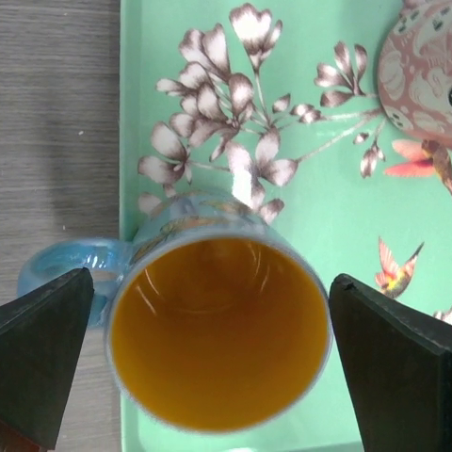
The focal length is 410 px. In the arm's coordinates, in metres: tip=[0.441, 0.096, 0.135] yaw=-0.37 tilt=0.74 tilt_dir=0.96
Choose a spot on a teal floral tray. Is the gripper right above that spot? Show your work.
Teal floral tray: pixel (252, 118)
Going straight down, the gripper lands at: (170, 231)
Gap right in the picture: about 0.052 m
Gap up in the picture: about 0.072 m
Picture right, in the arm's axes = (cos(yaw), sin(yaw)) = (cos(-0.37), sin(-0.37)) = (0.932, -0.362)
Picture up, in the arm's axes = (-sin(yaw), cos(yaw)) = (0.362, 0.932)
Move = gap right * picture right + gap up * picture up = 0.052 * (0.932, -0.362) + 0.072 * (0.362, 0.932) = (0.075, 0.048) m
New position = tip + move = (0.441, 0.096) + (0.075, 0.048) = (0.516, 0.144) m
Length of the move = sqrt(0.075^2 + 0.048^2) = 0.089 m
Lined up (within 0.02 m)? 0.089 >= 0.02, so no
